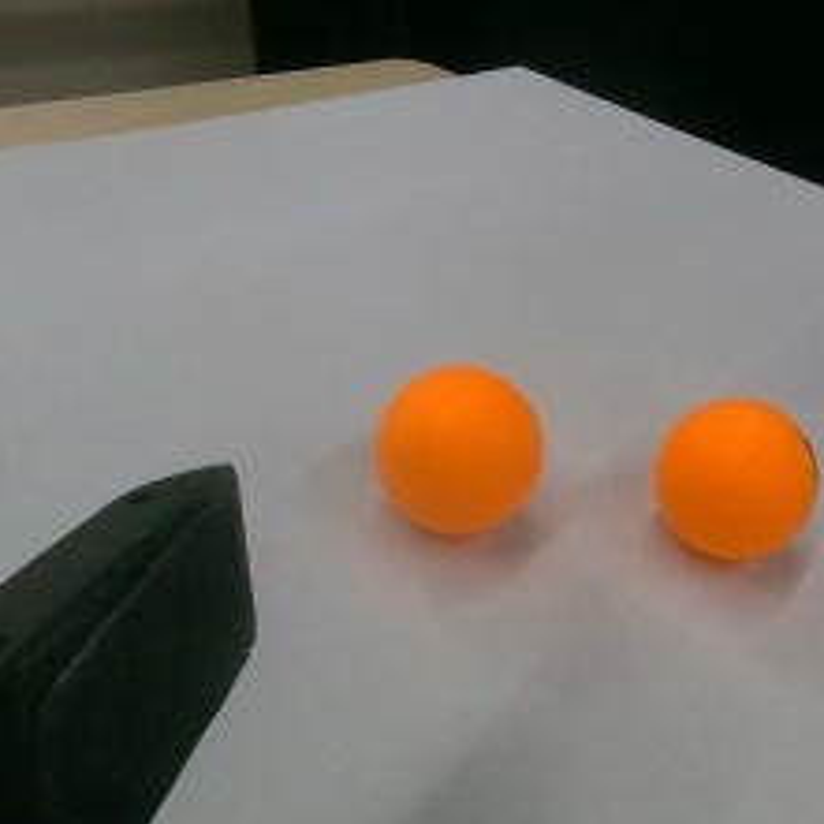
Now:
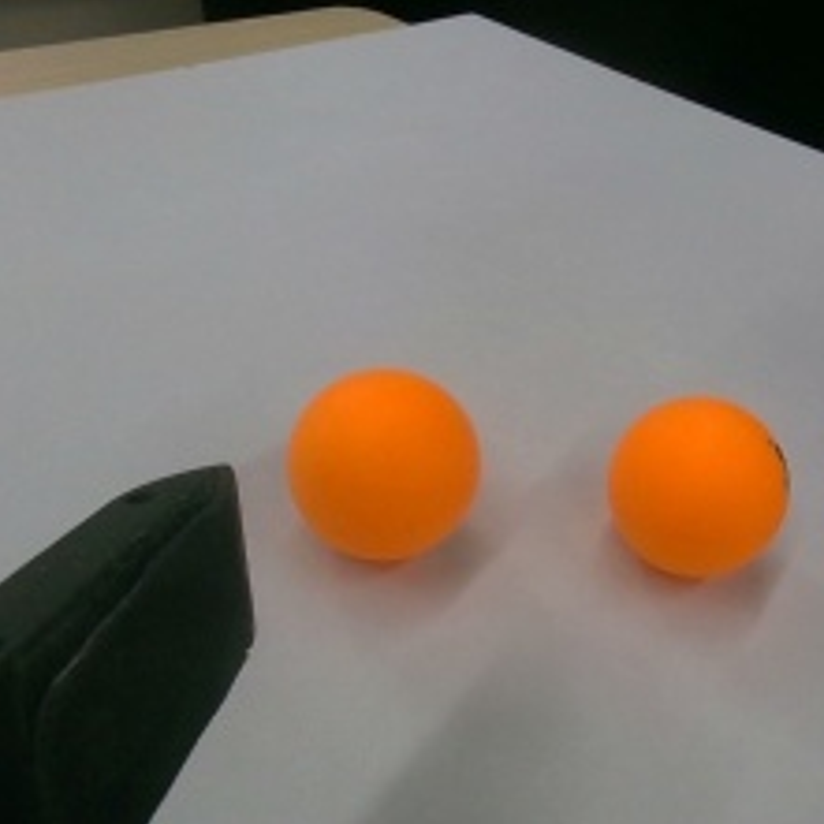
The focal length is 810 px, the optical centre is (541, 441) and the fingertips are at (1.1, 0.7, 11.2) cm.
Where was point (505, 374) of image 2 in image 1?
[558, 384]
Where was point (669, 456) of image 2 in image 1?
[710, 450]
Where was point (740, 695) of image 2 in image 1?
[772, 664]
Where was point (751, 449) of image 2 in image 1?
[784, 444]
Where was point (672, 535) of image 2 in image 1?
[712, 521]
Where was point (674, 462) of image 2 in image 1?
[715, 455]
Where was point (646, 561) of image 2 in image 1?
[688, 544]
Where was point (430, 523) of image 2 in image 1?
[498, 504]
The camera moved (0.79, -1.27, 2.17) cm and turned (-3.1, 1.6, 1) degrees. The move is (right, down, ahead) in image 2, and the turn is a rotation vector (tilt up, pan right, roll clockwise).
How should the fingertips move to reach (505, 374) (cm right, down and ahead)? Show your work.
Match in image 1: (558, 384)
Lens distortion: small
With the camera's turn undone = (558, 384) rotated by (3.1, -1.6, -1) degrees = (534, 340)
Shift in y = 340 - 374 = -34 px
Pixels from centre = 340 - 441 = -101 px
Depth = (focal length × move down - pixels from centre × move ahead) / shift = (810 × (-1.27) - (-101) × 2.17) / (-34) = (-1028.7 - (-219.17)) / (-34) = -809.53 / (-34) = 23.8 cm
Right of the camera = (x - centre x) × depth / focal length = (505 - 541) × 23.8 / 810 = -1.1 cm
Down from the camera = (y - centre y) × depth / focal length = (374 - 441) × 23.8 / 810 = -2.0 cm
From the fingertips = (right, down, depth) - fingertips = (-1.1, -2.0, 23.8) - (1.1, 0.7, 11.2) = (-2.2, -2.7, 12.6) cm
Between the fingers? no
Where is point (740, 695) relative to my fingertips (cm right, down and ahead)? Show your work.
Match in image 1: (772, 664)
Lens distortion: small
With the camera's turn undone = (772, 664) rotated by (3.1, -1.6, -1) degrees = (748, 612)
Shift in y = 612 - 695 = -83 px
Pixels from centre = 612 - 441 = 171 px
Depth = (focal length × move down - pixels from centre × move ahead) / shift = (810 × (-1.27) - 171 × 2.17) / (-83) = (-1028.7 - 371.07) / (-83) = -1399.77 / (-83) = 16.9 cm
Right of the camera = (x - centre x) × depth / focal length = (740 - 541) × 16.9 / 810 = 4.2 cm
Down from the camera = (y - centre y) × depth / focal length = (695 - 441) × 16.9 / 810 = 5.3 cm
From the fingertips = (right, down, depth) - fingertips = (4.2, 5.3, 16.9) - (1.1, 0.7, 11.2) = (3.1, 4.6, 5.7) cm
Between the fingers? no
